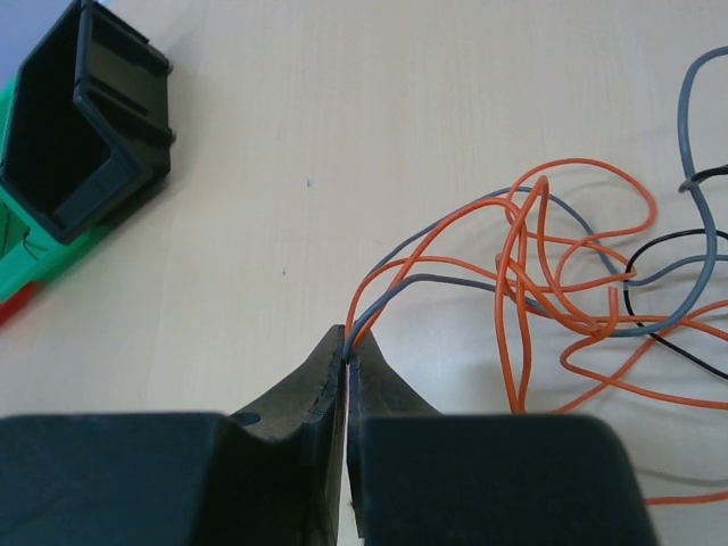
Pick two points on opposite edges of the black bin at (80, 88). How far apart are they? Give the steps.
Physical size: about 18.0 cm
Opposite edges: (22, 206), (152, 47)
Apparent size = sqrt((152 - 22)^2 + (206 - 47)^2) = 205 px
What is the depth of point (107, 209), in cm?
36.1
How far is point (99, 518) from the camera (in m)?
0.029
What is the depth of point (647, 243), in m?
0.158
